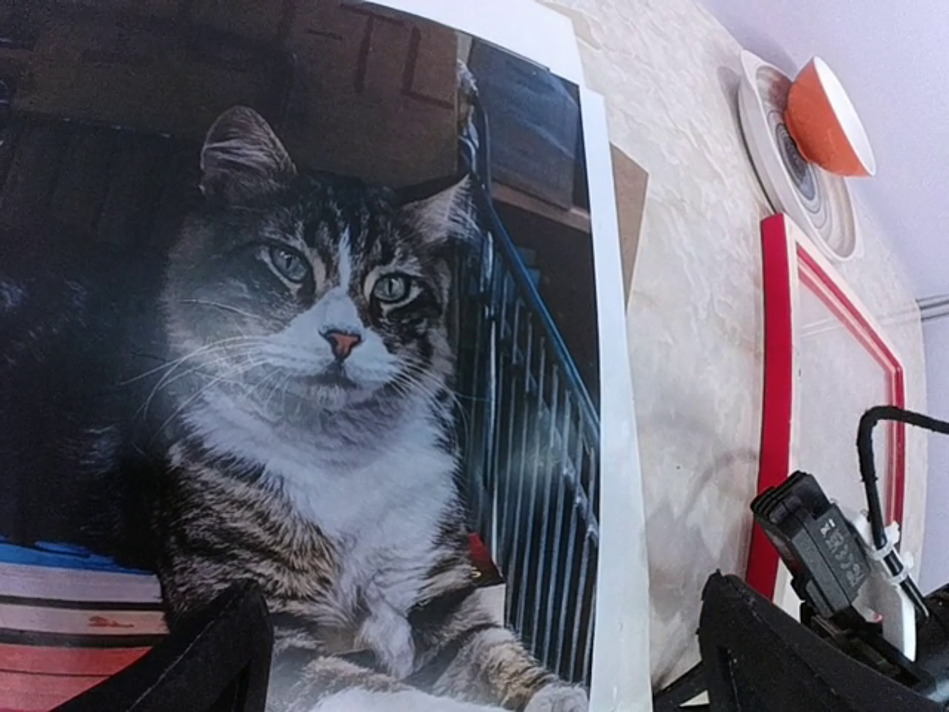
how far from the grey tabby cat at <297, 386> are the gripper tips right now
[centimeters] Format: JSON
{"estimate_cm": 8.7}
